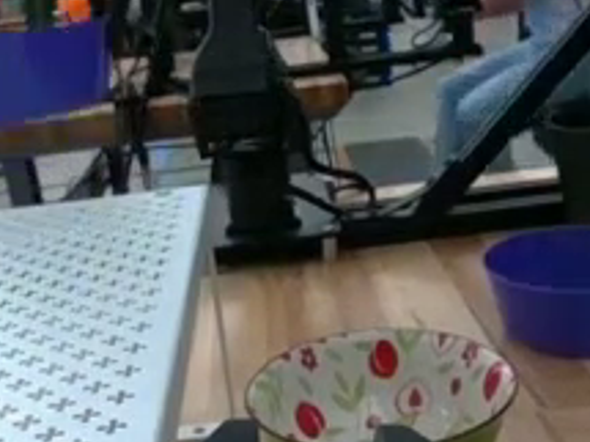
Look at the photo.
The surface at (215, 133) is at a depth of 27.4 inches.
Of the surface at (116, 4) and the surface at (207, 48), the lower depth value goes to the surface at (116, 4).
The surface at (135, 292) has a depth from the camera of 12.4 inches.
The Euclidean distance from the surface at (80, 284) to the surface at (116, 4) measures 10.3 inches.
